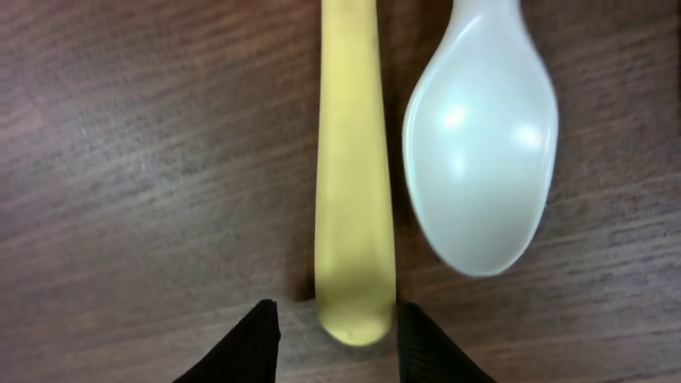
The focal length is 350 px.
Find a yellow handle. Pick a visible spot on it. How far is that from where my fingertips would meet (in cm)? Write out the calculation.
Where the fingertips would meet: pixel (336, 317), depth ≈ 9.5 cm
Yellow handle: pixel (353, 230), depth ≈ 8.9 cm
Forward = object depth - fingertip depth = 8.9 - 9.5 = -0.6 cm
Right of the fingertips ≈ 0.4 cm
Down from the fingertips ≈ -2.5 cm
Total distance = √(forward² + right² + down²) = √((-0.6)² + 0.4² + (-2.5)²) = 2.6 cm
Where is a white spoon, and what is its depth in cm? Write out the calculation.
Position in the image: (481, 118)
Opposite edges: (403, 137), (555, 137)
Span in pixels = 555 - 403 = 152 px
Actual span ≈ 3.3 cm
Distance = focal length · actual span / span in pixels = 350 · 3.3 / 152 = 7.6 cm
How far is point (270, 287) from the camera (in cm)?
10.4
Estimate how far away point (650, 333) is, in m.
0.090
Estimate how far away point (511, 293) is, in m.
0.093
